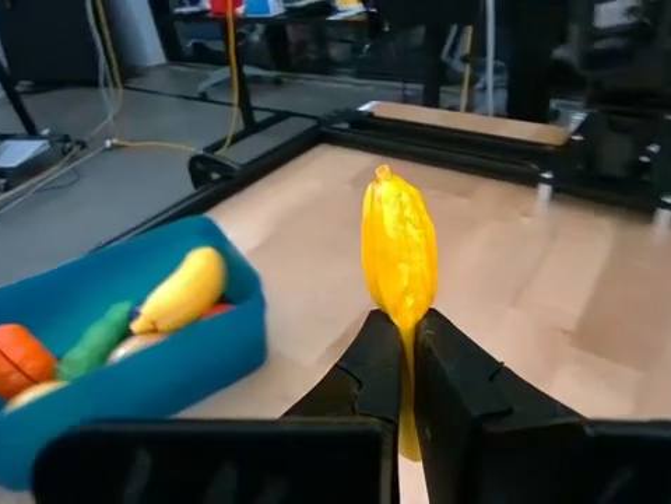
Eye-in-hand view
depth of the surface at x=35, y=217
The surface at x=35, y=217 sits about 2.455 meters away.
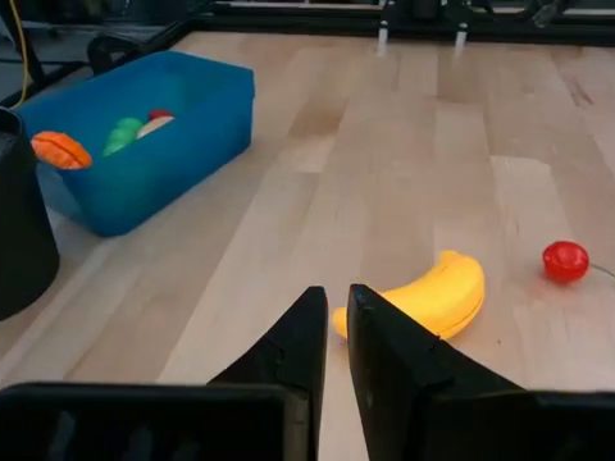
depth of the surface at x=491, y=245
The surface at x=491, y=245 sits about 0.290 meters away.
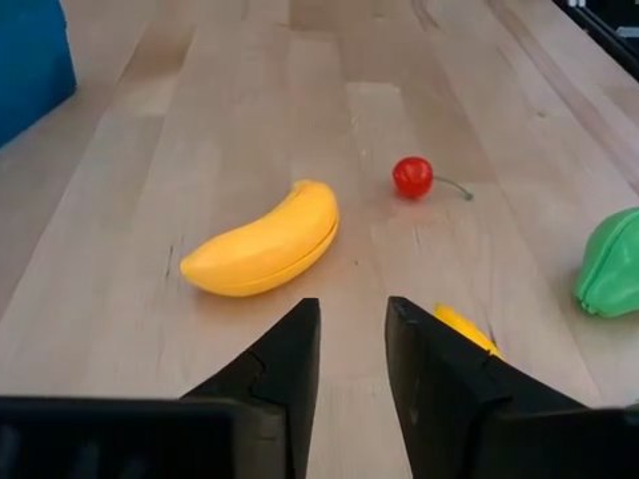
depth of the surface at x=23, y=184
The surface at x=23, y=184 sits about 0.262 meters away.
